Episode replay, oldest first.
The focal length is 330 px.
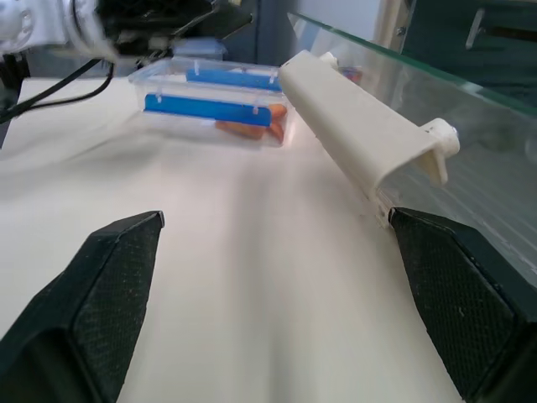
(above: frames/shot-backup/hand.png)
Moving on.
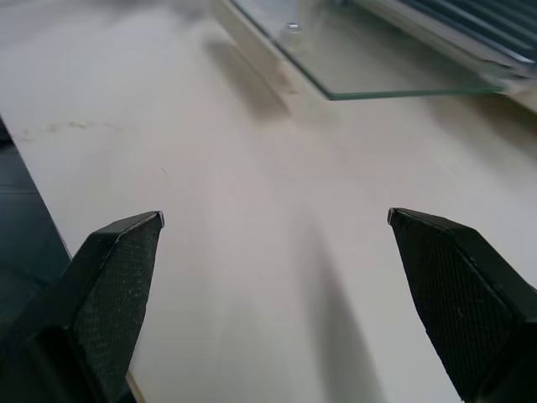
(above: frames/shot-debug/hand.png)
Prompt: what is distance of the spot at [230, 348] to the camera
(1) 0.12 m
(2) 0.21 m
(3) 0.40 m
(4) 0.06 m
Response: (1)

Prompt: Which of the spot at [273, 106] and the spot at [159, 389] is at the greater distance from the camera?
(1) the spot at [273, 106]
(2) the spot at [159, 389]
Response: (1)

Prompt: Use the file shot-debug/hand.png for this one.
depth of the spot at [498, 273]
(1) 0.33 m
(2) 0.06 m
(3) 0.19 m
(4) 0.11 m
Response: (2)

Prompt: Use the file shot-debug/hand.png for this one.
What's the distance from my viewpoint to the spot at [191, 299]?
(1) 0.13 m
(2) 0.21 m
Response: (1)

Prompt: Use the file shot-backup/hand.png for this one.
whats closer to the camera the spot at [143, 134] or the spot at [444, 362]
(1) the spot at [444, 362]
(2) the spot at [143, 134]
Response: (1)

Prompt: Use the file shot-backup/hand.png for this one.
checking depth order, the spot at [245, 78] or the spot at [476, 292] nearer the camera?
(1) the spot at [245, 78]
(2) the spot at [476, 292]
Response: (2)

